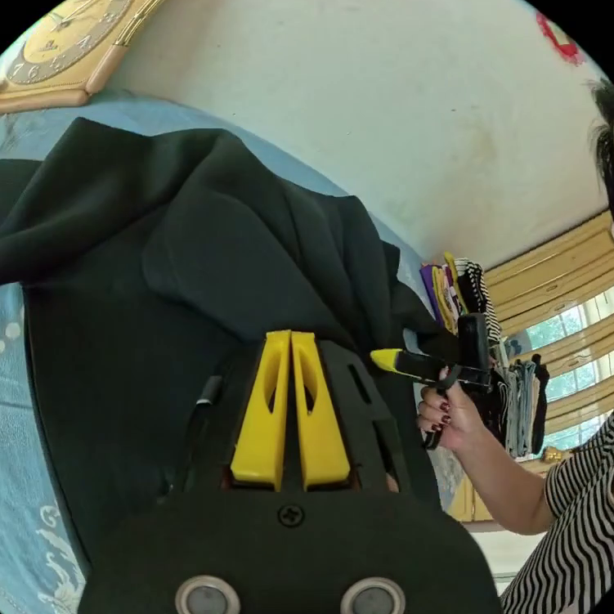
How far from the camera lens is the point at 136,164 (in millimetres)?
194

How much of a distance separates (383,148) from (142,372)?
77.5 cm

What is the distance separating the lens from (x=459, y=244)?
1.177 metres

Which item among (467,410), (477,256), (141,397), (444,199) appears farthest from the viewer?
(477,256)

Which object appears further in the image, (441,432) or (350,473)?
(441,432)

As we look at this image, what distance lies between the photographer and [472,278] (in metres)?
0.843

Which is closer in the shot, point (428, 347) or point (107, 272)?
point (107, 272)

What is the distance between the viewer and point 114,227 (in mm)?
167

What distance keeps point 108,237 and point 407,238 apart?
114.4 cm

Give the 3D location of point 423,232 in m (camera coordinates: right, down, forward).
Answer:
(0.564, -0.372, 1.029)

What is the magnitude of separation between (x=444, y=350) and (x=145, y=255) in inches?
30.74

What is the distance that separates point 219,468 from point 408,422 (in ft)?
1.509

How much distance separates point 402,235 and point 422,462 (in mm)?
943

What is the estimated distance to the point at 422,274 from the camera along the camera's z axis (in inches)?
39.54

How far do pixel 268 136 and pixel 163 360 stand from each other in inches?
22.94

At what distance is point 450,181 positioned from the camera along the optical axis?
732 millimetres

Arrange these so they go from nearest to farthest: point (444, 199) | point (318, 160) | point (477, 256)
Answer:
point (318, 160) < point (444, 199) < point (477, 256)

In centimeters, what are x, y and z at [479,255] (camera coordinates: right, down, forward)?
(118.4, -39.3, 134.2)

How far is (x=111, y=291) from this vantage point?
150mm

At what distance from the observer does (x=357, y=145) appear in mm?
571

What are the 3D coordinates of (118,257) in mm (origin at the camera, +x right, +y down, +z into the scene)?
(-166, -50, 163)

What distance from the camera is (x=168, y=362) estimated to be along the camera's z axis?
0.160 meters

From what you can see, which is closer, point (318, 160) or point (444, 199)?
point (318, 160)
